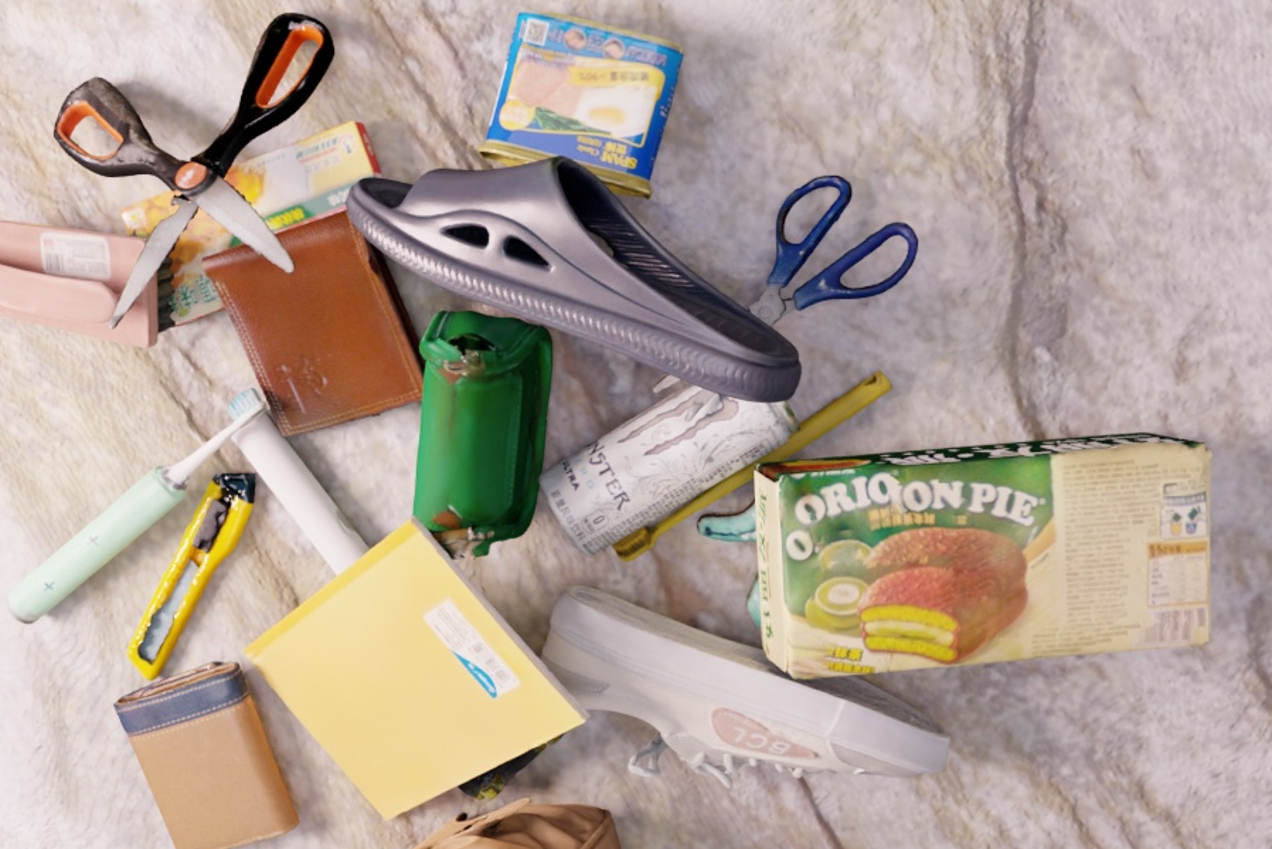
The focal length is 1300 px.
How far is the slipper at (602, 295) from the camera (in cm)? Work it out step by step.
Opposite edges: (352, 186), (801, 361)
Actual size parallel to the image plane ≈ 26.0 cm
Size in the image = √((801 - 352)² + (361 - 186)²) = 482 px
Distance from the camera = focal length × actual size / size in the image = 1300 × 26.0 / 482 = 70.1 cm
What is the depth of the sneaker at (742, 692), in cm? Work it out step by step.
Opposite edges: (546, 635), (938, 772)
Actual size parallel to the image plane ≈ 24.0 cm
Size in the image = √((938 - 546)² + (772 - 635)²) = 415 px
Distance from the camera = focal length × actual size / size in the image = 1300 × 24.0 / 415 = 75.2 cm
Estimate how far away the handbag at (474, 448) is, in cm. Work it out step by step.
Opposite edges: (488, 314), (477, 556)
Actual size parallel to the image plane ≈ 13.7 cm
Size in the image = √((488 - 477)² + (556 - 314)²) = 242 px
Distance from the camera = focal length × actual size / size in the image = 1300 × 13.7 / 242 = 73.6 cm
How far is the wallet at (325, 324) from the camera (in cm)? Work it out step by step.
Opposite edges: (281, 230), (358, 419)
Actual size parallel to the image plane ≈ 12.0 cm
Size in the image = √((358 - 281)² + (419 - 230)²) = 204 px
Distance from the camera = focal length × actual size / size in the image = 1300 × 12.0 / 204 = 76.5 cm
